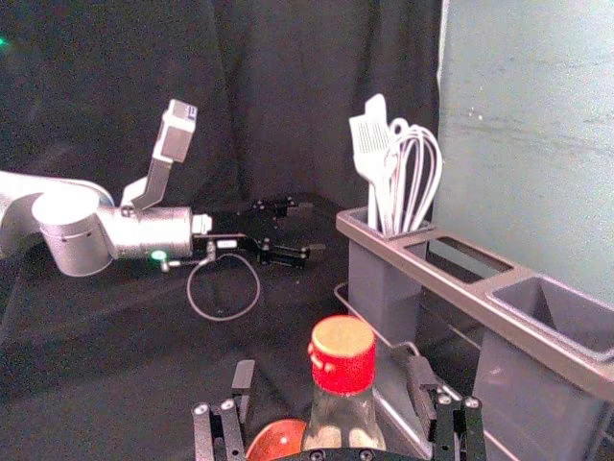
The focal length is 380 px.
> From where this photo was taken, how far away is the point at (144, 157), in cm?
About 79.3cm from the camera.
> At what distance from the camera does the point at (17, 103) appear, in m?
Its depth is about 0.690m.
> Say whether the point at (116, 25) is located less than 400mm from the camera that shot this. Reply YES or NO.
NO.
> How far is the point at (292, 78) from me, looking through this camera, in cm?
Roughly 83.4cm.
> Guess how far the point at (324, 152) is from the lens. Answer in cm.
Somewhere near 92.7cm.
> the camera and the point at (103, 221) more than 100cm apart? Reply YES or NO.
NO.
